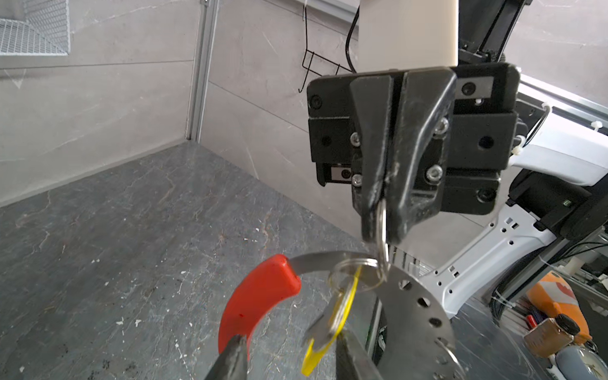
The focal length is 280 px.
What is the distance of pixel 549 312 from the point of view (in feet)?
2.50

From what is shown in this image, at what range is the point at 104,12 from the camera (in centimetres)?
54.2

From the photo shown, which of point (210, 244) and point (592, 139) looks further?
point (210, 244)

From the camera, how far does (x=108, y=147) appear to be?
0.67 metres

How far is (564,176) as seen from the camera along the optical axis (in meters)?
0.35

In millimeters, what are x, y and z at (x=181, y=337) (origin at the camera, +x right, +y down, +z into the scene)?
(-197, 221, 435)

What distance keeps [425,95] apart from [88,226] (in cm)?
63.6

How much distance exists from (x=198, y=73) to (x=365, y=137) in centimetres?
87.0

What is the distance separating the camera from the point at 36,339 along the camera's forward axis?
0.36 metres

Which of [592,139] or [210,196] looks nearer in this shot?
[592,139]

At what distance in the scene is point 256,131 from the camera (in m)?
0.88

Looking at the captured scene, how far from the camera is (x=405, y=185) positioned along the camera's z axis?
0.09m

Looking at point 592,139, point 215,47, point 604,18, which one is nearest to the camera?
point 592,139

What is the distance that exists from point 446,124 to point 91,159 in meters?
0.78

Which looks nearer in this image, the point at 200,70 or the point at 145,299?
the point at 145,299

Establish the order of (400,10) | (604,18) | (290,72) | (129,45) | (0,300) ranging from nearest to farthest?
(400,10)
(0,300)
(604,18)
(129,45)
(290,72)

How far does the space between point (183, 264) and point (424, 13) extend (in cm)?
54.5

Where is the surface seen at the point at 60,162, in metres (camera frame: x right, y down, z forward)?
(-0.533, -0.056, 0.582)

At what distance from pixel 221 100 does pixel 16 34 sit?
51.3cm

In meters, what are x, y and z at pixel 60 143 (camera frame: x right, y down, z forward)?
(-0.521, -0.094, 0.570)

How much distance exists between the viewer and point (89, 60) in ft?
1.82

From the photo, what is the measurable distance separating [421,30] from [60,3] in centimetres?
51.3

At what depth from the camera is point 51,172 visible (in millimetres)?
572
